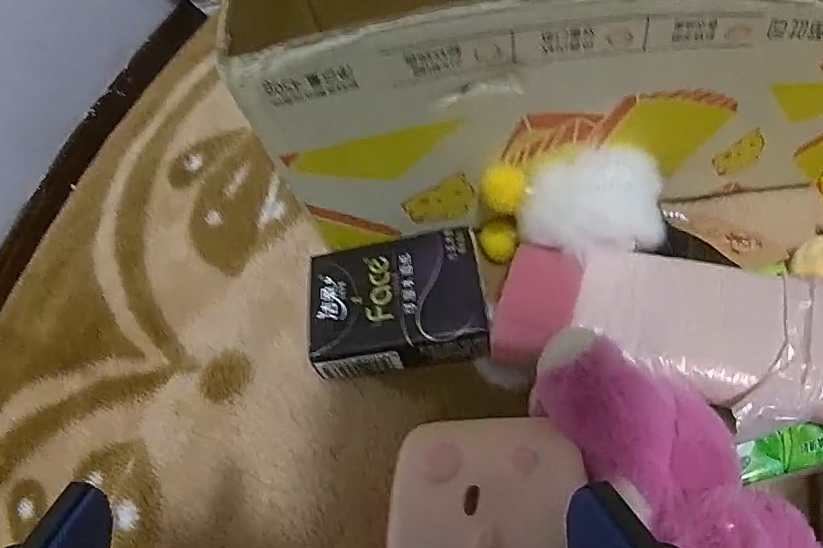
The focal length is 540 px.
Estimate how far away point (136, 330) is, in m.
0.263
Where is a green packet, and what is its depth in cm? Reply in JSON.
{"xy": [784, 450], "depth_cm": 12.5}
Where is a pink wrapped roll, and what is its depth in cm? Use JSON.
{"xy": [697, 320], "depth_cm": 14.0}
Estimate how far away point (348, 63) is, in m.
0.134
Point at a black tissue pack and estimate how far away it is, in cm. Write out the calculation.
Location: (399, 306)
Edge pixels: (308, 315), (483, 291)
Span in the image = √((483 − 308)² + (315 − 291)²) = 177 px
Real span ≈ 6.4 cm
Depth = focal length × real span / span in the image = 540 × 6.4 / 177 = 19.5 cm
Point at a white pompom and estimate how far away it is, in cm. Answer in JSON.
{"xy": [596, 192], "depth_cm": 16.0}
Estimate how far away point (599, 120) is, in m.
0.155
